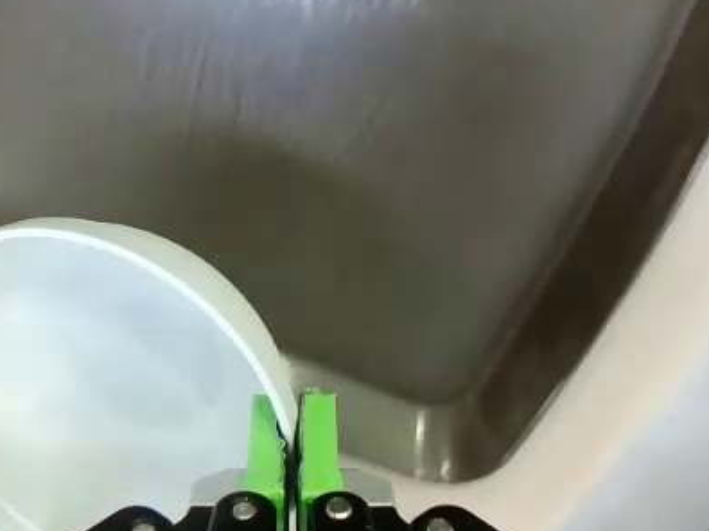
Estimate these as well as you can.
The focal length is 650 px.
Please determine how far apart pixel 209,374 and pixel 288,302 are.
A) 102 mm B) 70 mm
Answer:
A) 102 mm
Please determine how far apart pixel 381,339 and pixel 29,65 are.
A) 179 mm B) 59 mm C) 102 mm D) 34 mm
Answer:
A) 179 mm
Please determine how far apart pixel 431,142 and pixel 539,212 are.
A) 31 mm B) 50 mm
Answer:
B) 50 mm
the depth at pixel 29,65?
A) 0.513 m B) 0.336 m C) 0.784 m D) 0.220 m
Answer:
D) 0.220 m
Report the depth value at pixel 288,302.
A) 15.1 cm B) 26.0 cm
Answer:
B) 26.0 cm
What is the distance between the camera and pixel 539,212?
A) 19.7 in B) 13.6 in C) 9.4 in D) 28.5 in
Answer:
C) 9.4 in
